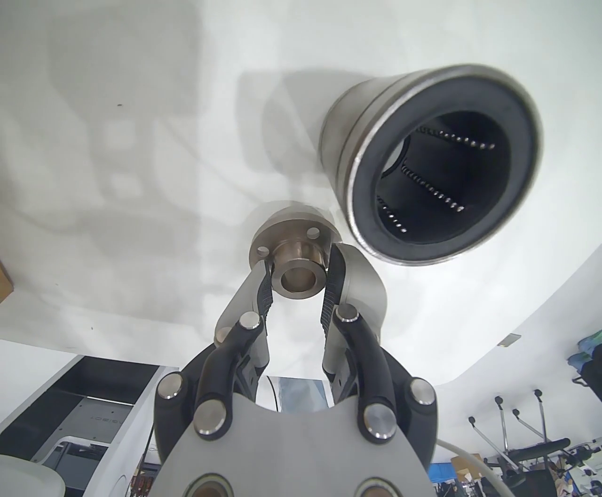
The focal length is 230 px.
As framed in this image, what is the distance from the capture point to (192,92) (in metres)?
0.102

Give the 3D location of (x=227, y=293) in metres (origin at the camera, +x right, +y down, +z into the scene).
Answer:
(-0.054, 0.034, 0.177)

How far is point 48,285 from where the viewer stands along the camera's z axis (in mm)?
170

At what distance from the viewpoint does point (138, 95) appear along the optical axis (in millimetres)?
101

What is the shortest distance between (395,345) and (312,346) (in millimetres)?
80

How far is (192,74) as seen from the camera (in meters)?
0.098

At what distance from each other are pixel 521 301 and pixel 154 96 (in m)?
0.302

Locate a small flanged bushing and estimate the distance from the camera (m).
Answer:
(297, 276), 0.110 m

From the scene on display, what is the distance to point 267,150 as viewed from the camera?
0.117 m

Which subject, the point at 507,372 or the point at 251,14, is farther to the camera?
the point at 507,372

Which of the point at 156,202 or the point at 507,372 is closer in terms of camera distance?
the point at 156,202

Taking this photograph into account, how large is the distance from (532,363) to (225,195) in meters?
2.302

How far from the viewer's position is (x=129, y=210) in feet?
0.441

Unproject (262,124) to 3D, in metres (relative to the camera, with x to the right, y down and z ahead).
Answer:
(-0.018, -0.062, 0.111)

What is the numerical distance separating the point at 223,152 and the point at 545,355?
2.322m

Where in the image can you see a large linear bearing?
(433,170)

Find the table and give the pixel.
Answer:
(118, 187)

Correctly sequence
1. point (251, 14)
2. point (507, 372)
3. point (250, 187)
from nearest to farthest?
point (251, 14), point (250, 187), point (507, 372)

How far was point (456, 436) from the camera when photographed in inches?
82.72

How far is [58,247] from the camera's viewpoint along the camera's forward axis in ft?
0.488
